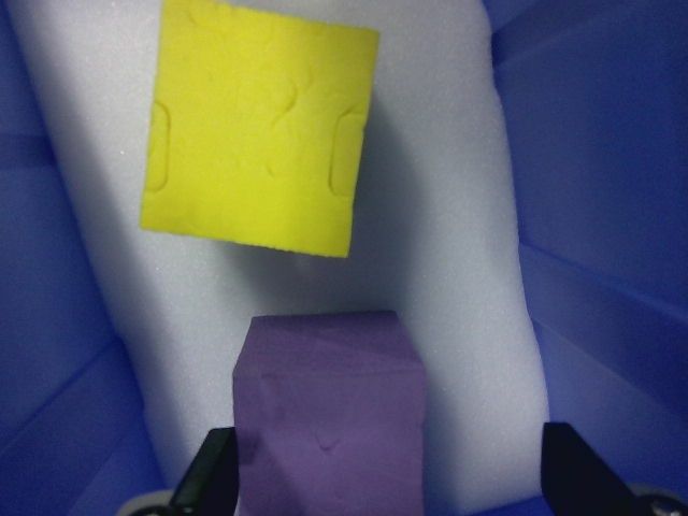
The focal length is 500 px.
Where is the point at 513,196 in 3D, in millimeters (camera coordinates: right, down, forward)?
(68, -26, 204)

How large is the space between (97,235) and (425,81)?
0.142 metres

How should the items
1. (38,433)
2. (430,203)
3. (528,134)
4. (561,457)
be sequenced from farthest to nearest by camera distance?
(430,203) > (528,134) > (38,433) > (561,457)

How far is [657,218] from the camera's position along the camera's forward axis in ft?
0.399

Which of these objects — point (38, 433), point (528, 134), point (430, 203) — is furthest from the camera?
point (430, 203)

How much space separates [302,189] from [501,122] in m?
0.101

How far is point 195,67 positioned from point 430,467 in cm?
18.8

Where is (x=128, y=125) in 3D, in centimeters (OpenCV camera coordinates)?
(-8.4, -5.1, 19.1)

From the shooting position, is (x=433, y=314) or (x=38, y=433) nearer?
(x=38, y=433)

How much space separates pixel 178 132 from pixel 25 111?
87mm

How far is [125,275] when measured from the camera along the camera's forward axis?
200mm

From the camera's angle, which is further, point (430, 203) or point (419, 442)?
point (430, 203)

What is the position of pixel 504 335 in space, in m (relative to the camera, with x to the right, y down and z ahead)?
(0.067, 0.033, 0.215)

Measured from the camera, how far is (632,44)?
0.384 feet

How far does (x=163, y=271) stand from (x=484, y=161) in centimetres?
13.7

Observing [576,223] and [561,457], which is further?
[576,223]

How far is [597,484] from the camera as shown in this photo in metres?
0.110

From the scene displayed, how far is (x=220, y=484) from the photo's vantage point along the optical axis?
12.3 cm

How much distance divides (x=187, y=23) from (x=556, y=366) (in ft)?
0.592

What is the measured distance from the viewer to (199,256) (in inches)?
7.91

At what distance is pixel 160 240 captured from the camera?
0.199 meters

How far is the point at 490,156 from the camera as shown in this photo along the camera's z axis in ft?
0.656

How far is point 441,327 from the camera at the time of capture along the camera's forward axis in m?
0.212
